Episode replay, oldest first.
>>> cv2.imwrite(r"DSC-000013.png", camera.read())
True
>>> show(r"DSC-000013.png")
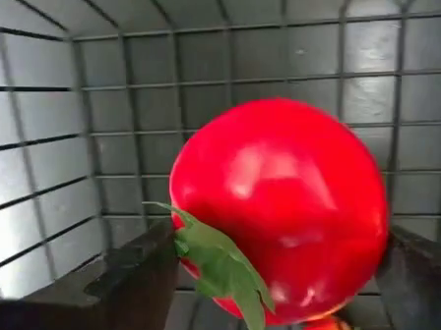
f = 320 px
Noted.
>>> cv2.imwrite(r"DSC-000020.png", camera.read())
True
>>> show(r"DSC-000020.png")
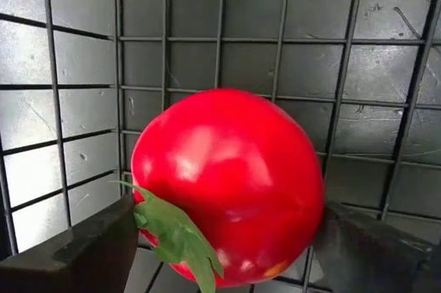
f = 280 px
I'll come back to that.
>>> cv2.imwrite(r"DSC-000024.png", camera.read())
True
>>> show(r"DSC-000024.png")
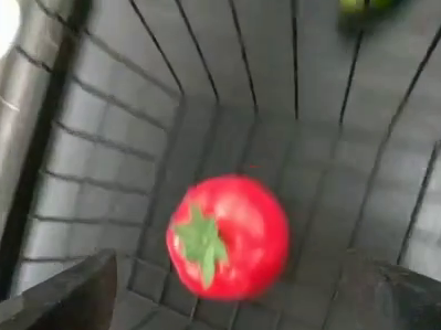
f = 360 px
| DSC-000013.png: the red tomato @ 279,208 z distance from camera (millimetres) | 77 |
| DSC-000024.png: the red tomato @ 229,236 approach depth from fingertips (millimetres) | 68 |
